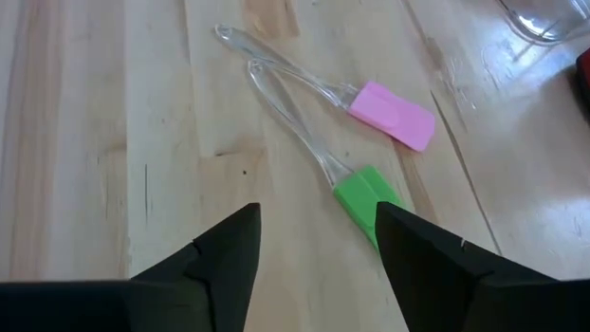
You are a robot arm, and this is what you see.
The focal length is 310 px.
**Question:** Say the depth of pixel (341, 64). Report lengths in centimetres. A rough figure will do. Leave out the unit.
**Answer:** 24

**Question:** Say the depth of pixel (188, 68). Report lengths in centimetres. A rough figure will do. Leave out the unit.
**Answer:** 23

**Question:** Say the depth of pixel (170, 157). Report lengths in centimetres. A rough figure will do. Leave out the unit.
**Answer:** 20

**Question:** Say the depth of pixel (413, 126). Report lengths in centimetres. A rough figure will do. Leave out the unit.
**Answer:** 22

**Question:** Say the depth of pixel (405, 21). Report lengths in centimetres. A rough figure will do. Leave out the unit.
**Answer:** 26

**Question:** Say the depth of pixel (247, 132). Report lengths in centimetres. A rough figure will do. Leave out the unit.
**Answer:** 21

